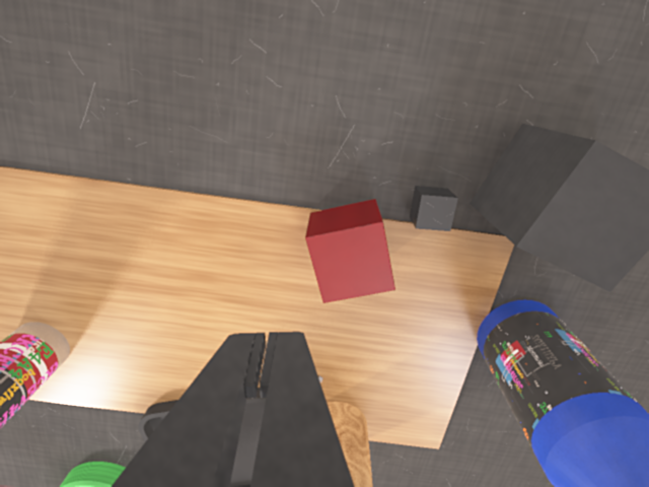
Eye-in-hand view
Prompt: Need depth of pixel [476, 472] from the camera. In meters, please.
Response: 0.368 m

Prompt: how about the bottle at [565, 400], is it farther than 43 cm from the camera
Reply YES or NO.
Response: NO

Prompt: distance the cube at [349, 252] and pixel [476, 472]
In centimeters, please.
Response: 29.5 cm

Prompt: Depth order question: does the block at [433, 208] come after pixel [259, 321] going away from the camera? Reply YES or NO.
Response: NO

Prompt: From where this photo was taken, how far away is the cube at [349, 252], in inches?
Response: 8.8 in

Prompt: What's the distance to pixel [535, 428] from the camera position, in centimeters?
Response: 21.2 cm

